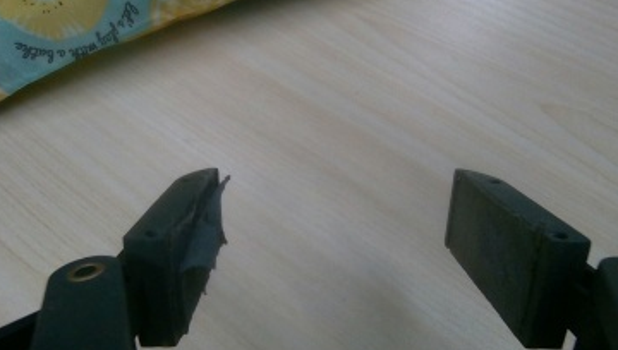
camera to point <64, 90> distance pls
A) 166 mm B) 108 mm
A

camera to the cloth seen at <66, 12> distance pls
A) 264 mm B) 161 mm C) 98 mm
B

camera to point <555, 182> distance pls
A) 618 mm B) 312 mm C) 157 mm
C

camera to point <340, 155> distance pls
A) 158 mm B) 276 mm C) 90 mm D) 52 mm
A

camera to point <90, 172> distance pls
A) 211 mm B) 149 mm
B

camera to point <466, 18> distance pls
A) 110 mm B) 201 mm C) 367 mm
B

